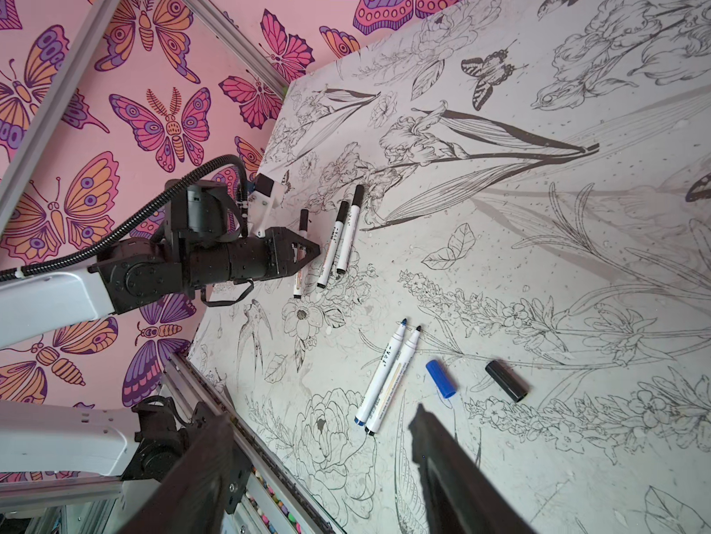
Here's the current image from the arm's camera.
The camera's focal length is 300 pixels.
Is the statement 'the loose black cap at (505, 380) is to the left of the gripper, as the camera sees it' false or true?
false
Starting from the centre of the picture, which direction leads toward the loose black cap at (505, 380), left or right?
right
